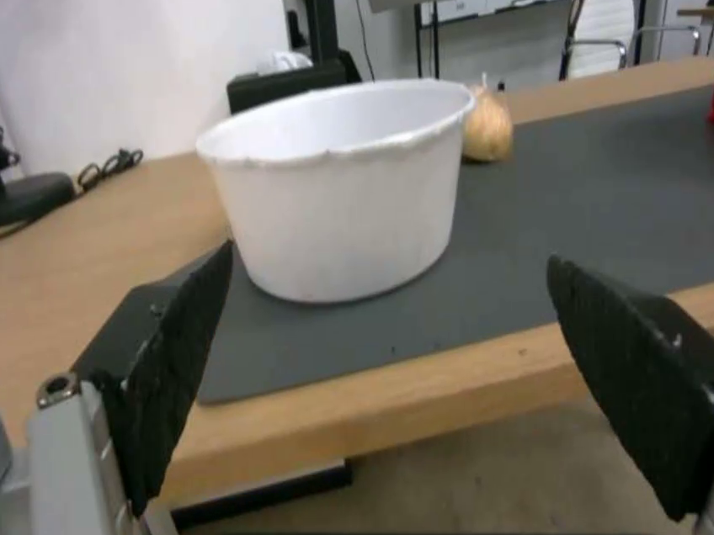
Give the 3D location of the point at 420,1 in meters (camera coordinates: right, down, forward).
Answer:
(0.286, -0.899, 1.826)

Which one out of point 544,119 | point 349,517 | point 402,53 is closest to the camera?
point 544,119

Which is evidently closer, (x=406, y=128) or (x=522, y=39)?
(x=406, y=128)

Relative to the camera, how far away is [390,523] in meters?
1.059

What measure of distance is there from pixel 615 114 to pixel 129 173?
799 mm

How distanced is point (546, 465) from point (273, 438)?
1.116 meters

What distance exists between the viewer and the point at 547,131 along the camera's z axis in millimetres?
573

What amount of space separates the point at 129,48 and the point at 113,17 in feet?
0.143

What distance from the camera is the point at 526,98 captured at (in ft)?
2.494

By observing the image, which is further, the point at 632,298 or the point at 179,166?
the point at 179,166

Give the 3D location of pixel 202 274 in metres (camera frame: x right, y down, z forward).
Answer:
(-0.041, 0.001, 0.107)

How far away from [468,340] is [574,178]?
26.0 centimetres

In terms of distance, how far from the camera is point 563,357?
9.22 inches

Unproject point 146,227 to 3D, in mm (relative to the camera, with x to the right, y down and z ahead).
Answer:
(-259, -37, 497)

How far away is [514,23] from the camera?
2.976 metres

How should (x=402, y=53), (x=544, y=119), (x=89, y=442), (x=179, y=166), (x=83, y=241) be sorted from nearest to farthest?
1. (x=89, y=442)
2. (x=83, y=241)
3. (x=544, y=119)
4. (x=179, y=166)
5. (x=402, y=53)

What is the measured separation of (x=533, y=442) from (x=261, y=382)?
1146mm

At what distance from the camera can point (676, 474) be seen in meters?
0.077

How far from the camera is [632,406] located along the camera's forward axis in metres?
0.088

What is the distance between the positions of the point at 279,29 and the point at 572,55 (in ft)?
6.947

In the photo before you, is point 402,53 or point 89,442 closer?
point 89,442

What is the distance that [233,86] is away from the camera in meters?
0.664

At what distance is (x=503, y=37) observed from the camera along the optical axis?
9.842 feet
